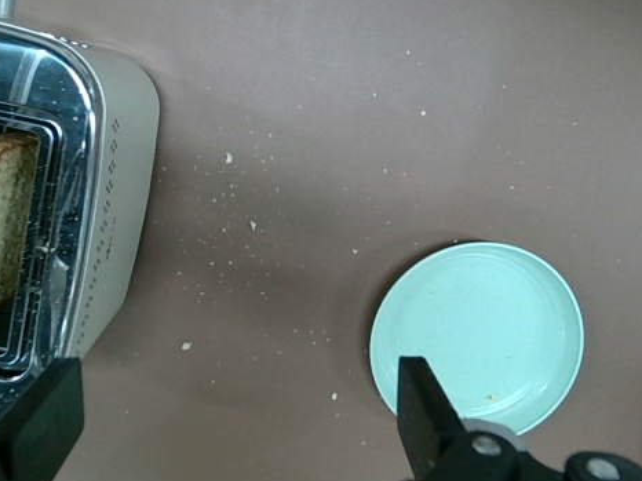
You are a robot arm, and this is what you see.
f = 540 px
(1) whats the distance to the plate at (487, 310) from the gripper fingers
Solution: I estimate 40.8cm.
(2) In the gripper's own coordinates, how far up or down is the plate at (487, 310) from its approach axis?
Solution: You'd move 10.5cm down.
